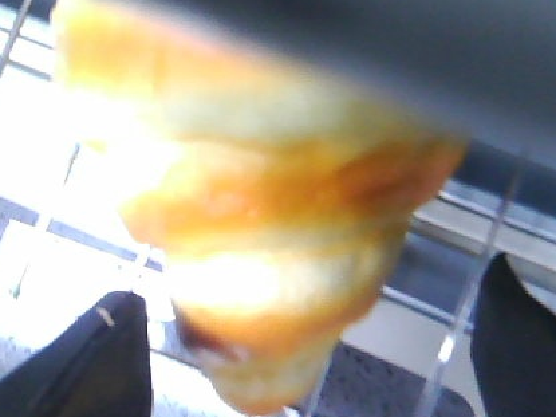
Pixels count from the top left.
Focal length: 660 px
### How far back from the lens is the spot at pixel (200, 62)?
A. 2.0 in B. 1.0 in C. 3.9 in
C.

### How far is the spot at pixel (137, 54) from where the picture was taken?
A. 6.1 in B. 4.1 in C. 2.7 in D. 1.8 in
B.

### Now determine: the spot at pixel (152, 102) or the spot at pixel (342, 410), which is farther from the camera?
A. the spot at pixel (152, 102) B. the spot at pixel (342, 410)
B.

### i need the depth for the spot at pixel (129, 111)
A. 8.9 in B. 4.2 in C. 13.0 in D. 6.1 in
B.

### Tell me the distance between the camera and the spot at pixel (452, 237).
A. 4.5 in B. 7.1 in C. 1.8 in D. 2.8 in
B.

